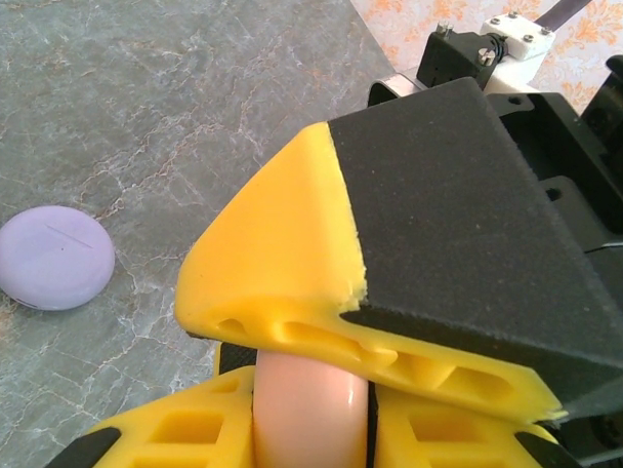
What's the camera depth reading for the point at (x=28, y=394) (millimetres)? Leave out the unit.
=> 168
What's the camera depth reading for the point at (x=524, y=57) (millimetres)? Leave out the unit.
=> 132
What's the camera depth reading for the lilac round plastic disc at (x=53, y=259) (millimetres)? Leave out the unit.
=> 176
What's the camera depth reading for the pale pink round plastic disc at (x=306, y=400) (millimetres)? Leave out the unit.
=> 63
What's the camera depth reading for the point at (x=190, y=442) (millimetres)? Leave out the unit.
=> 69
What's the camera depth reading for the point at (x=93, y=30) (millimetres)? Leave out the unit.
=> 266
